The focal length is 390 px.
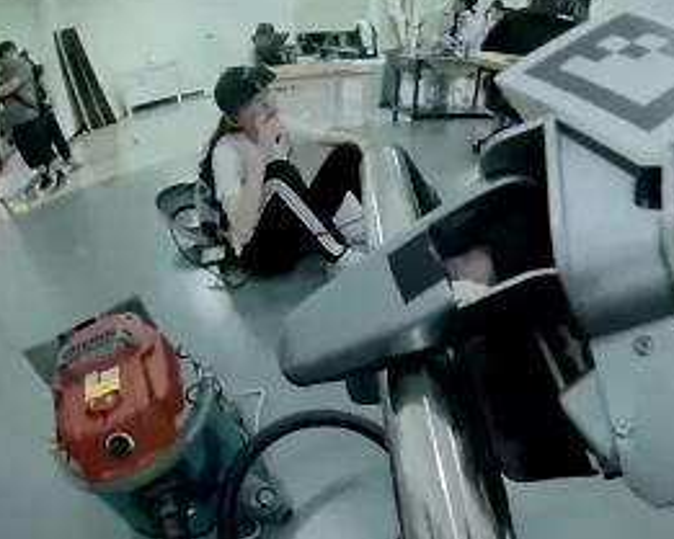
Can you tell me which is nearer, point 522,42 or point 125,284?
point 125,284

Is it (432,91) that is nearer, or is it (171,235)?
(171,235)

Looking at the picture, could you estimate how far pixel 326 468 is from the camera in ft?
2.892

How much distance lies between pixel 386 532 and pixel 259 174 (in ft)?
3.623

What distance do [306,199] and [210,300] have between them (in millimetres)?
536

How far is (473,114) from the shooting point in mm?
3838

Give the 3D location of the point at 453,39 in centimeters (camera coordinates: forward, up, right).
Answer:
(368.3, 229.0, 95.6)

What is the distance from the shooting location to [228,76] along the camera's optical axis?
1328 millimetres

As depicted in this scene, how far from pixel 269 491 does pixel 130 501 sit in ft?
0.924

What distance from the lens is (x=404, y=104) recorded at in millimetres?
3912

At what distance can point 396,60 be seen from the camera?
3729 millimetres

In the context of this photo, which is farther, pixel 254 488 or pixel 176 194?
pixel 176 194

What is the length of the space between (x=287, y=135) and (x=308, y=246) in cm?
40.3

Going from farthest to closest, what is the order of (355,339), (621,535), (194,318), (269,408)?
1. (194,318)
2. (269,408)
3. (621,535)
4. (355,339)

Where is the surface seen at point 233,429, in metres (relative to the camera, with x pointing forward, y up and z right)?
(0.817, -0.323, -0.233)

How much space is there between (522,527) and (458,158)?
2.513 metres

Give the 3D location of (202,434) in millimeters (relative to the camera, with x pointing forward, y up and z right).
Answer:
(679, -275, -251)

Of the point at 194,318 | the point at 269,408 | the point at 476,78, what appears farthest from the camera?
the point at 476,78

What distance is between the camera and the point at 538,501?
27.58 inches

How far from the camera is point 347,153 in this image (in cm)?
156.5

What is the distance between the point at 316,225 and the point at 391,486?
0.872 meters

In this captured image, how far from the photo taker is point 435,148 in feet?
9.634

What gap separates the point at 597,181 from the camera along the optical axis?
92mm
